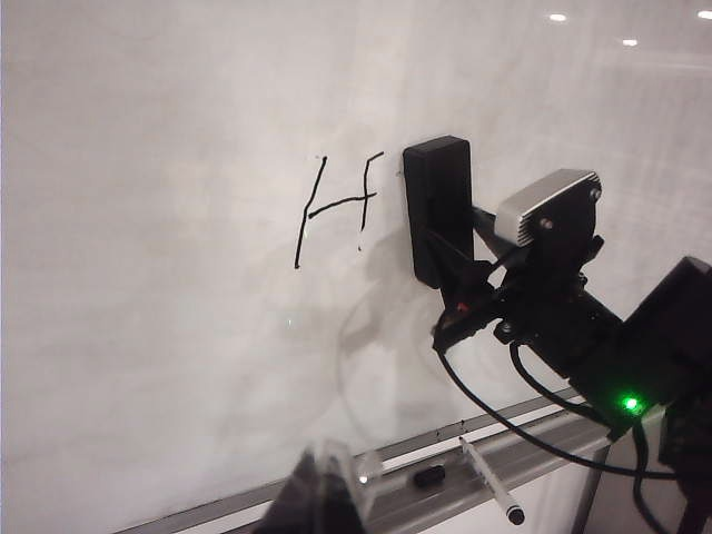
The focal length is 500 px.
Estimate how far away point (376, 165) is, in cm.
39.7
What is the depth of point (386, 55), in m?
0.366
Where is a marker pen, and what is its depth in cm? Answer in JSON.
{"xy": [492, 480], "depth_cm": 51.8}
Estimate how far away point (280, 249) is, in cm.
37.7
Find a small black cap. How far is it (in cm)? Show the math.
Location: (429, 476)
Opposite edges: (412, 482), (445, 473)
Size in the image = √((445 − 412)² + (482 − 473)²) = 34 px
Physical size ≈ 3.9 cm
Distance from the camera = focal length × physical size ÷ size in the image = 500 × 3.9 ÷ 34 = 57.4 cm
